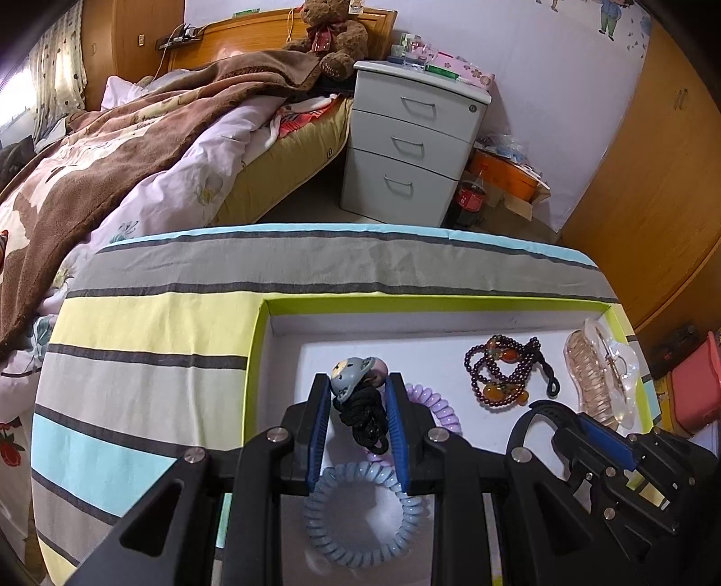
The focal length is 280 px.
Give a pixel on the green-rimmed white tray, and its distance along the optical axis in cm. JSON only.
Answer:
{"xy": [432, 303], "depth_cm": 14.4}

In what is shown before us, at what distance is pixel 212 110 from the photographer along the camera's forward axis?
0.423 m

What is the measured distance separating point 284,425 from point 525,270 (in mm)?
233

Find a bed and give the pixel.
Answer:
(134, 149)

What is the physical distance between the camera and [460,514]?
46 mm

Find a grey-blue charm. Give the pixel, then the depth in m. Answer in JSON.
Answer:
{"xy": [360, 405], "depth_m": 0.107}

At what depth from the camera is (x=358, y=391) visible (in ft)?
0.356

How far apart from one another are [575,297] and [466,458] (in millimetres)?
243

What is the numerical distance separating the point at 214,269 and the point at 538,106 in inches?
51.51

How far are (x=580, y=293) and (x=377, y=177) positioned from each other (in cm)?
79.1

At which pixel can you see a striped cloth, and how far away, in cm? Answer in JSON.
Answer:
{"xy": [149, 325], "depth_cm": 14.1}

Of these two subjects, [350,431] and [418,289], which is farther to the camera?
[418,289]

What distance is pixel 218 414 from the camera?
121 millimetres

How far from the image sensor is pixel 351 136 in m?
0.766

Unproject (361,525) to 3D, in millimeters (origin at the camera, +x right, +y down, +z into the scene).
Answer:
(2, 99, 99)

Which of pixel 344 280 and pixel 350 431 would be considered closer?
pixel 350 431

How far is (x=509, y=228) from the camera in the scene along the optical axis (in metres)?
1.004

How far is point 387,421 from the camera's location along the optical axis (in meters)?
0.110

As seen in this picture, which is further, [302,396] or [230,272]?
[230,272]

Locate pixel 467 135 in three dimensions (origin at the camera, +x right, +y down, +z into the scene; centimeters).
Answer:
(31.9, -50.3, 63.9)

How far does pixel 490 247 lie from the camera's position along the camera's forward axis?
0.737 feet
